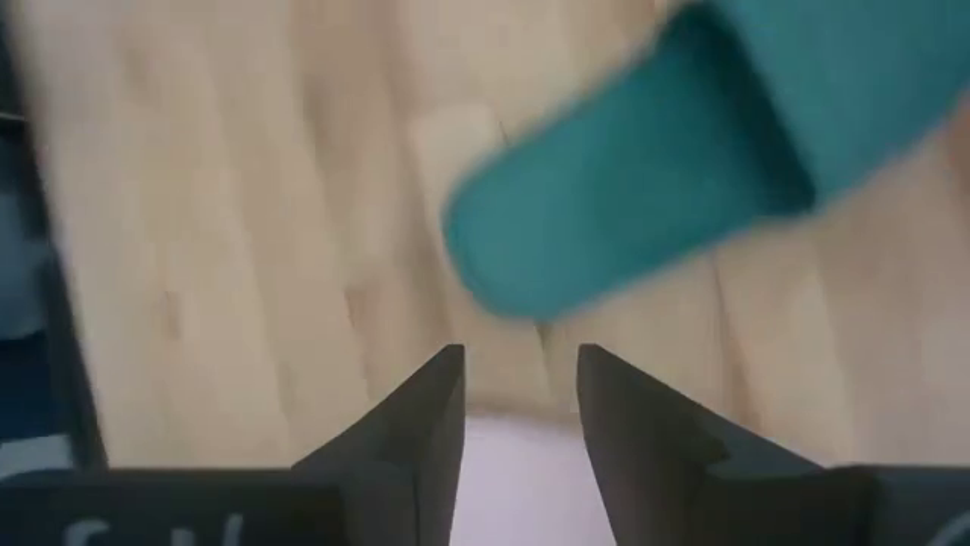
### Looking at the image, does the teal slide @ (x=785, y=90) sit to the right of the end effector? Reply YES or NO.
YES

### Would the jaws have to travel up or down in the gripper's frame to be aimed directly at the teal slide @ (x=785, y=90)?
up

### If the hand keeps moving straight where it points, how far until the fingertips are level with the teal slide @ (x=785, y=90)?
9.2 cm

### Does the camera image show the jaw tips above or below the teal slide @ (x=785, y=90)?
below

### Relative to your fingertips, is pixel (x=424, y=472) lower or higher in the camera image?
lower

